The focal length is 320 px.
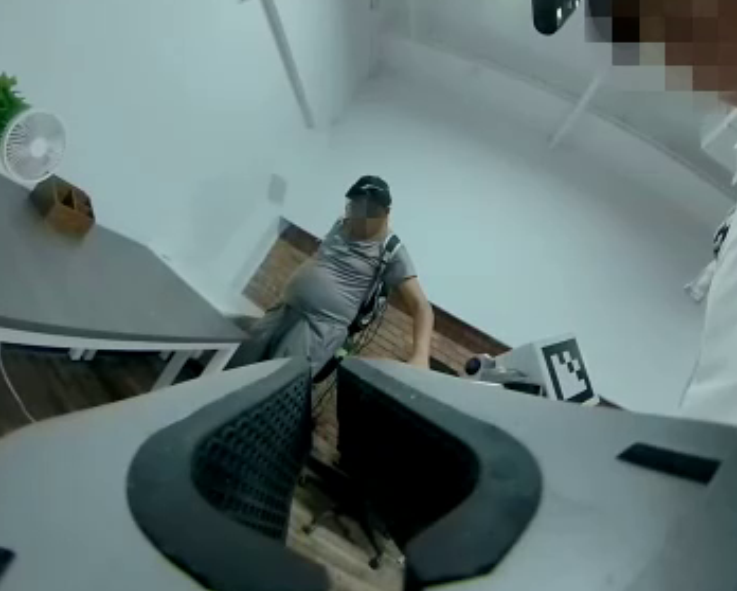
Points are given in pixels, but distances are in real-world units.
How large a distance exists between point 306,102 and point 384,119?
0.736 meters

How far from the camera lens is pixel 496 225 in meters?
2.206

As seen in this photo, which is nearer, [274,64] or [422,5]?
[274,64]

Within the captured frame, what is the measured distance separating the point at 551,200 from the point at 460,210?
28.77 inches

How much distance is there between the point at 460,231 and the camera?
2206 mm

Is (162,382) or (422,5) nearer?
(162,382)

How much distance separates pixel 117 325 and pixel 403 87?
2.713 m

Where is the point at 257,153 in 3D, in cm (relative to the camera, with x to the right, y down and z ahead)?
(-71.8, -90.2, 183.9)

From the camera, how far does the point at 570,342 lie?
0.255 m

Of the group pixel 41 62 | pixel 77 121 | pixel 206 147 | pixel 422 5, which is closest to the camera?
pixel 41 62

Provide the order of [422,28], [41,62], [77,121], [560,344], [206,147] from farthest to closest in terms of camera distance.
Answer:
[422,28] > [206,147] > [77,121] > [41,62] > [560,344]

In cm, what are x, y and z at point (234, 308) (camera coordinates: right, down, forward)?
(-72.5, 9.2, 168.2)

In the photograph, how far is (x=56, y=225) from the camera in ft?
2.391

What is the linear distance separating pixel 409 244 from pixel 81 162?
1.937 m

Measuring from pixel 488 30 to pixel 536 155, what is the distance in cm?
103.3

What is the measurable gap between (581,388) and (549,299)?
7.182ft

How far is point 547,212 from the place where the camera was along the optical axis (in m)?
2.212

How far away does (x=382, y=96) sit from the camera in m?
2.365

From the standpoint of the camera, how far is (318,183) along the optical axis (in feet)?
7.463

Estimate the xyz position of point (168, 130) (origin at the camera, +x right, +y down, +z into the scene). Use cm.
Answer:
(-91.5, -71.8, 114.5)

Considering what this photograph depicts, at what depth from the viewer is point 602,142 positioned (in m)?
2.087

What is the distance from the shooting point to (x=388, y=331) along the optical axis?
7.223 ft

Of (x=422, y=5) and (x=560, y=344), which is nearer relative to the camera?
(x=560, y=344)
